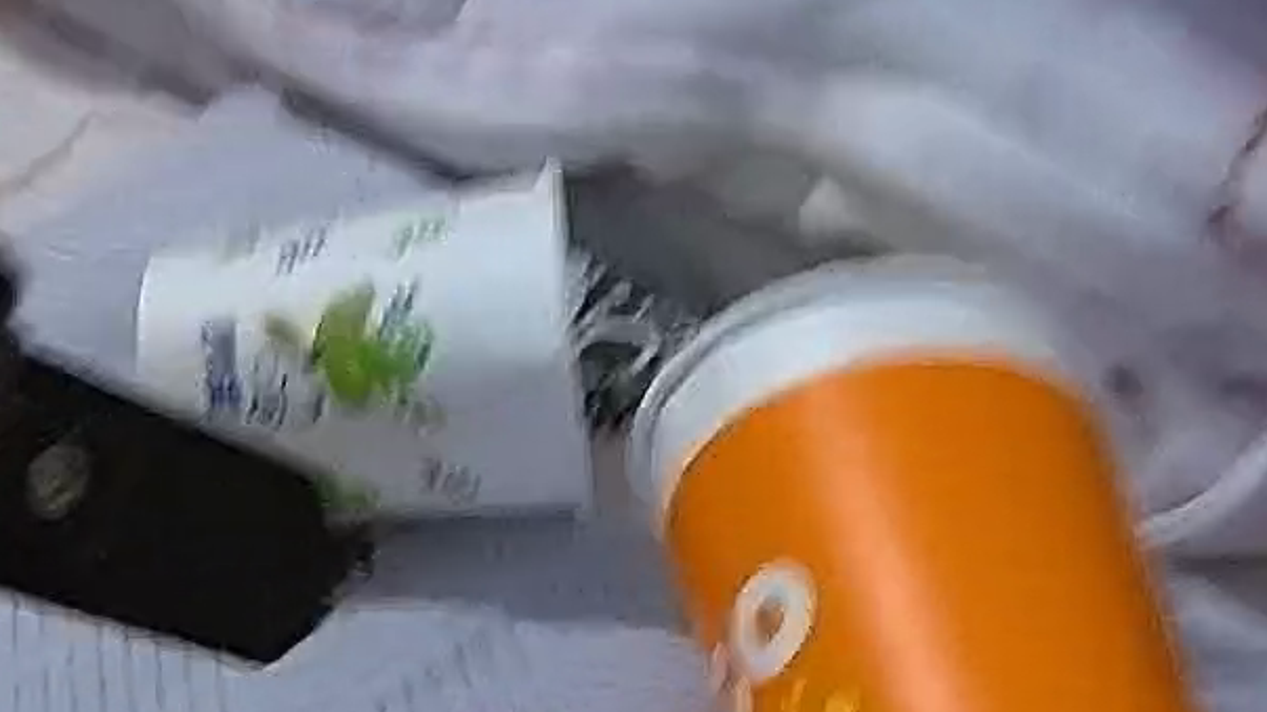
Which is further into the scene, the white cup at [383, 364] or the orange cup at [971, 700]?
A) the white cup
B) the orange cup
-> A
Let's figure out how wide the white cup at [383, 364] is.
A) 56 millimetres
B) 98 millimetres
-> A
